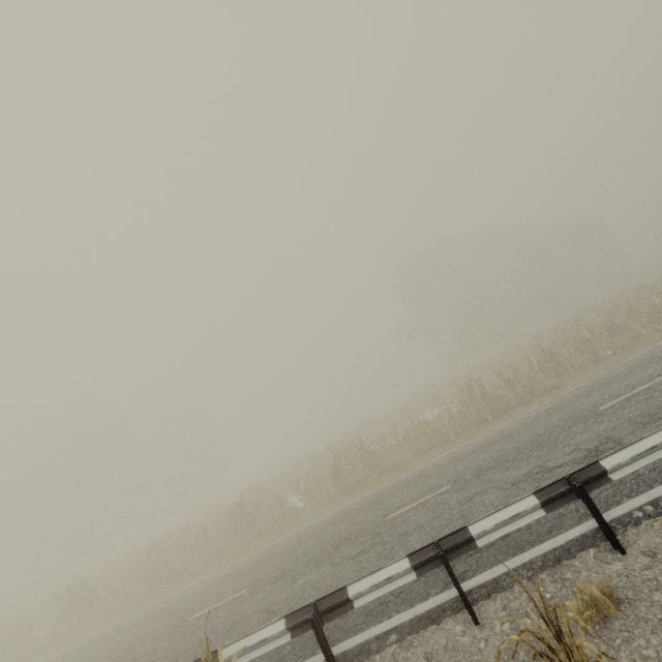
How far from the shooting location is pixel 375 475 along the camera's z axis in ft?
46.5

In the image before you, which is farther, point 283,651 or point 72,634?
point 72,634

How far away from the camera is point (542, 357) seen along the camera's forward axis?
48.2 ft

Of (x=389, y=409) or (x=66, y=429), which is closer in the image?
(x=66, y=429)

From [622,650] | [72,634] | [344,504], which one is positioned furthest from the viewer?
[72,634]

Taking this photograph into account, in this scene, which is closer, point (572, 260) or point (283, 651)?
point (283, 651)

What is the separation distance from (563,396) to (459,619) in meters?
9.11

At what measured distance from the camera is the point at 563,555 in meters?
4.47

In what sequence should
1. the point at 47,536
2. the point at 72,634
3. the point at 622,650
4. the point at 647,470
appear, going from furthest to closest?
1. the point at 47,536
2. the point at 72,634
3. the point at 647,470
4. the point at 622,650

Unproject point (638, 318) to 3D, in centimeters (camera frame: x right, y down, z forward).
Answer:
(1313, -55, 1412)

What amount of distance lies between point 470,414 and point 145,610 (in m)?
15.0

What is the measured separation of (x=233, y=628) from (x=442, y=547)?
5343 mm

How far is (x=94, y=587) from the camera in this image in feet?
57.4

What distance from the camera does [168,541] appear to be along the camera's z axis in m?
15.5

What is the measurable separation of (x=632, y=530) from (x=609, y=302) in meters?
20.6

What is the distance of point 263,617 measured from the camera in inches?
266
